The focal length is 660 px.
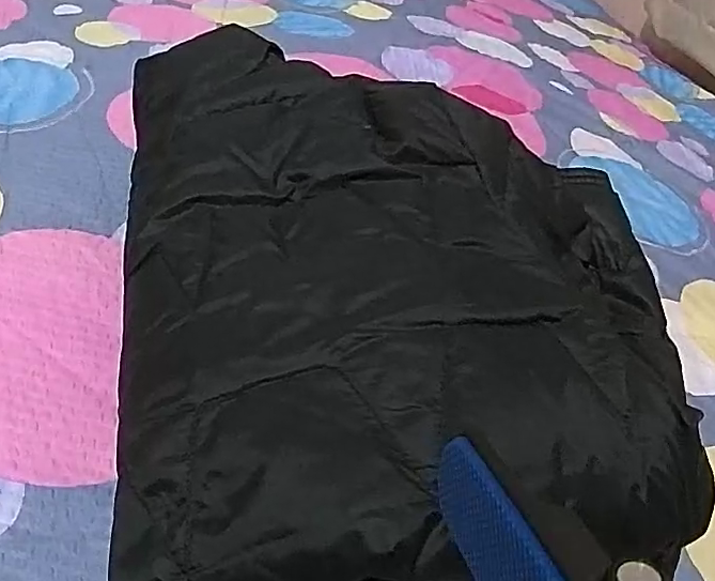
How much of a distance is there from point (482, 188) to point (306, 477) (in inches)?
7.25

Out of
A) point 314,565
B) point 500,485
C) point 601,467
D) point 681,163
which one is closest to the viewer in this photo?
point 500,485

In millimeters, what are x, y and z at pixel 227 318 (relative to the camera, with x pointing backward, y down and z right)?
(-240, 10, -48)

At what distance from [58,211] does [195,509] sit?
0.835 feet

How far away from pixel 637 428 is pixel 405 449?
0.10 meters

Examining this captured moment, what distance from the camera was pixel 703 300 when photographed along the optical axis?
19.49 inches

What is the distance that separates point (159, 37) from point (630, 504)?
1.966 ft

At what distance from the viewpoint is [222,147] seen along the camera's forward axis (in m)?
0.32

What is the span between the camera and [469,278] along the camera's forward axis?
263mm

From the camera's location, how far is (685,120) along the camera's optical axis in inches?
32.81

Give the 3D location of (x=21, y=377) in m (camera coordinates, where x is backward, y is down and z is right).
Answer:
(-0.281, 0.043, -0.157)

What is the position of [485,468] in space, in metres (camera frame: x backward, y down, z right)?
(-0.106, 0.029, 0.022)

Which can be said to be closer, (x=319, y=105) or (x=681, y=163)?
(x=319, y=105)

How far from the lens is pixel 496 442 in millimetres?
209

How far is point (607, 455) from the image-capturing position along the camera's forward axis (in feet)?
0.72

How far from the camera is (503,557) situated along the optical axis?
93mm

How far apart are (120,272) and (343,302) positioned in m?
0.17

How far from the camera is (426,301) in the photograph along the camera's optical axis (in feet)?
0.81

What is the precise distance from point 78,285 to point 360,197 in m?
0.16

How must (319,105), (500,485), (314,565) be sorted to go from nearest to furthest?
1. (500,485)
2. (314,565)
3. (319,105)

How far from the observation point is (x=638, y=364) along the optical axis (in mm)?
271

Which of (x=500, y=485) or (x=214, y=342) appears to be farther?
(x=214, y=342)

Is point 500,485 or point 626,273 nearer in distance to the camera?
point 500,485
